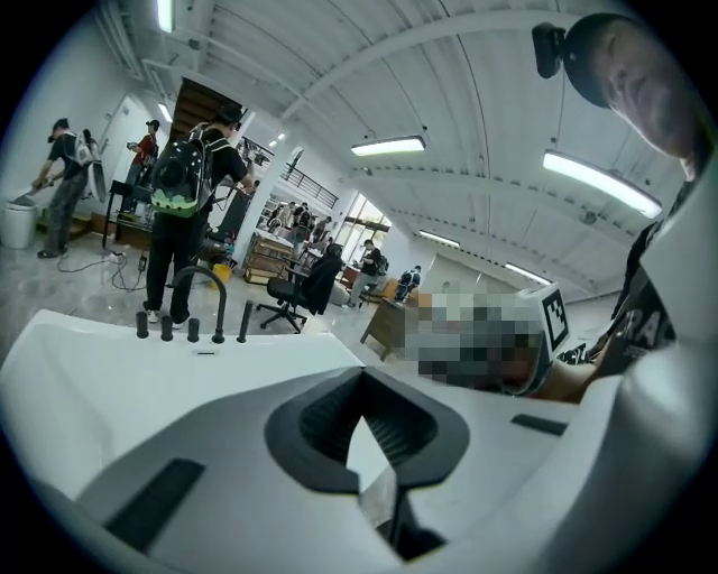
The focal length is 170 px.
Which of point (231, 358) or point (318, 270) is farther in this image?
point (318, 270)

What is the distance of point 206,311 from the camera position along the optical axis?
133.2 centimetres

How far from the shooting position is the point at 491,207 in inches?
85.13

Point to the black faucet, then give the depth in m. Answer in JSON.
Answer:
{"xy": [222, 307], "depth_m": 0.497}

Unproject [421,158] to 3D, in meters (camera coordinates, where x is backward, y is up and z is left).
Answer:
(-2.008, 1.812, -0.851)

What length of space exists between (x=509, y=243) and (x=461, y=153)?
92.57 inches

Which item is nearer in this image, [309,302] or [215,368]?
[215,368]

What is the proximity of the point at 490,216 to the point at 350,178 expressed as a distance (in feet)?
9.29

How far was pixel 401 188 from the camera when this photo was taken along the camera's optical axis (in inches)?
124.74

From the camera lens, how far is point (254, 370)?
1.808 feet

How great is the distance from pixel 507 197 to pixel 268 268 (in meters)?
3.67

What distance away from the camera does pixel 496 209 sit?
2.12m

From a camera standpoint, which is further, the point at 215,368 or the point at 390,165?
the point at 390,165

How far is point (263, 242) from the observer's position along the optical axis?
94.09 inches

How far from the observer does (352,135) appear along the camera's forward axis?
208.6 centimetres

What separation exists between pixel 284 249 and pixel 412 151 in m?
2.49

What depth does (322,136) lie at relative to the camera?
2339 mm

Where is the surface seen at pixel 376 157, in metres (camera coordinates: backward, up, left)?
(-2.470, 2.178, -0.254)
